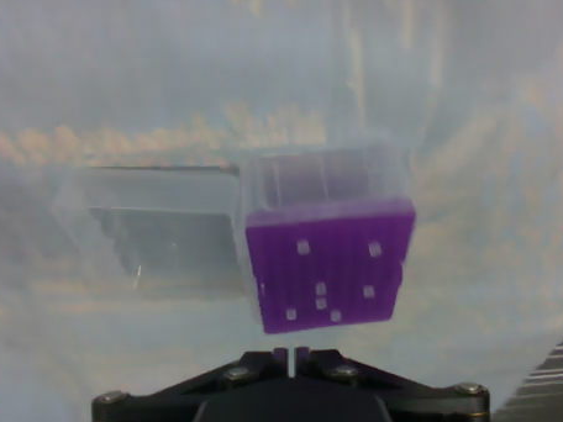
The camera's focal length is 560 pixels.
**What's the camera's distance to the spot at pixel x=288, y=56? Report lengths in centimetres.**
about 22.9 centimetres

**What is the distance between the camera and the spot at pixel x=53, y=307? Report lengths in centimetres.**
about 38.4 centimetres

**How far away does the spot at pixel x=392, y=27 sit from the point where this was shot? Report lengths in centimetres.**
about 22.1 centimetres

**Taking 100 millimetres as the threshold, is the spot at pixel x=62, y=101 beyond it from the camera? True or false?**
true

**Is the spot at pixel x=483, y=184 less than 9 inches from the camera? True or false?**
false

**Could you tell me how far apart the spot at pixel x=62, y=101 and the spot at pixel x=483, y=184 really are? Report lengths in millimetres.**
about 224 millimetres

